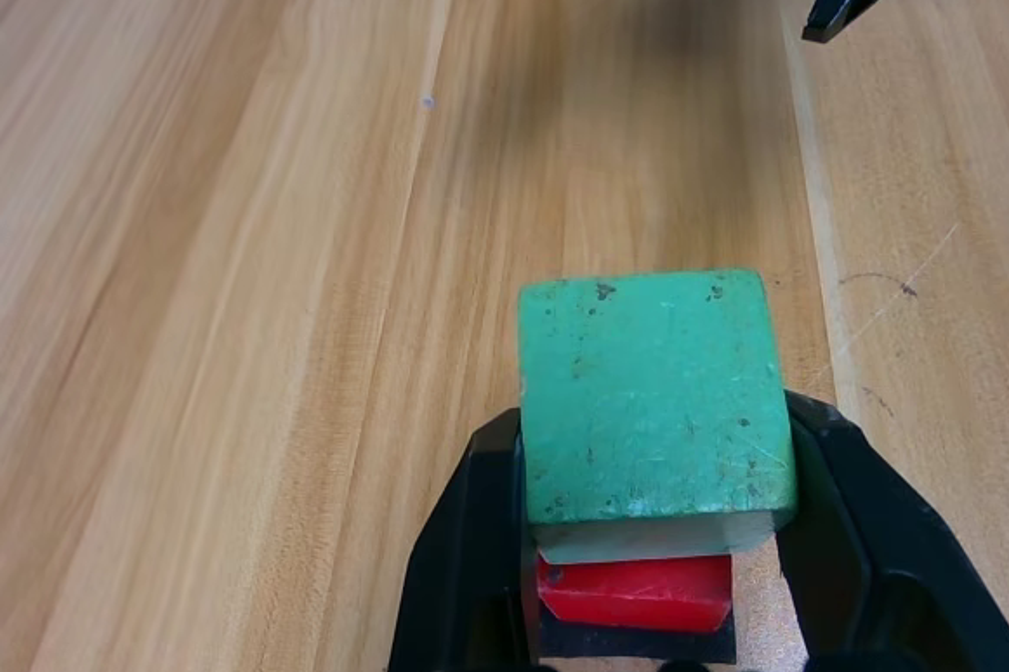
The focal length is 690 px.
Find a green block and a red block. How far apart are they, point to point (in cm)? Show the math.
Green block: pixel (657, 431), depth ≈ 10.0 cm
Red block: pixel (681, 592), depth ≈ 13.6 cm
Difference in the image plane ≈ 3.5 cm
Depth difference = 13.6 − 10.0 = 3.6 cm
Total distance = √(difference in the image plane² + depth difference²) = √(3.5² + 3.6²) = 5.0 cm
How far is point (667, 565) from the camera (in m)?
0.138
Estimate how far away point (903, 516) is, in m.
0.085
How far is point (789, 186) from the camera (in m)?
0.231
